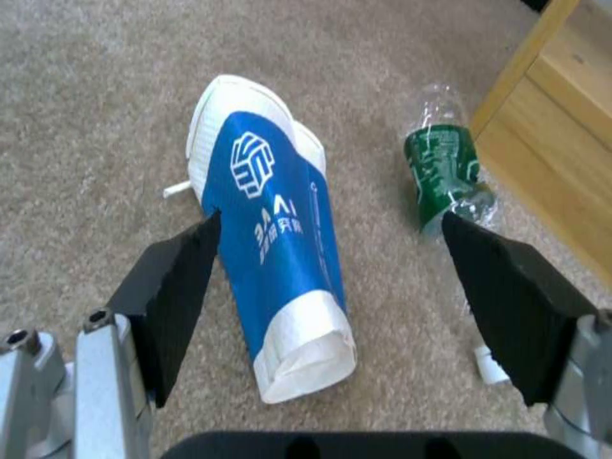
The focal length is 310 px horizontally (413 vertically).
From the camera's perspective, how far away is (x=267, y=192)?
140mm

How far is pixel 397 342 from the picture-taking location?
199 mm

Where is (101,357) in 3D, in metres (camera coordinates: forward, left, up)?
(0.062, 0.041, -0.019)

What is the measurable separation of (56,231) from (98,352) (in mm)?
136

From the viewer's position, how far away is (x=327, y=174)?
0.822ft

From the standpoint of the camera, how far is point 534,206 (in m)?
0.32

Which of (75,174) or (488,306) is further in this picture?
(75,174)

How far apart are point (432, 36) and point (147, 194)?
0.43m

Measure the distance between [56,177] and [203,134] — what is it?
0.298 ft

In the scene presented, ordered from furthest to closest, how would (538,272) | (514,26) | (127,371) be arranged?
(514,26) > (538,272) > (127,371)

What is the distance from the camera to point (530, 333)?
85mm

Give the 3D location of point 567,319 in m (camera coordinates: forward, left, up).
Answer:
(0.074, -0.064, -0.017)

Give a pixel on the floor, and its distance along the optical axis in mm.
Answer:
[83, 128], 197 mm

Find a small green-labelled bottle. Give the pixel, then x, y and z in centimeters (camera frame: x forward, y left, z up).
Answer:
(447, 173), at (22.3, -10.3, 3.0)

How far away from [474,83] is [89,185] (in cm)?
45.7

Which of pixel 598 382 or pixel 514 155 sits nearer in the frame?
pixel 598 382

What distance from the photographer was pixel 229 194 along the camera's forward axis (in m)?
0.15

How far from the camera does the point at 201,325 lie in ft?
0.54

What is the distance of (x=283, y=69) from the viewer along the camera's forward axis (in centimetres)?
29.7
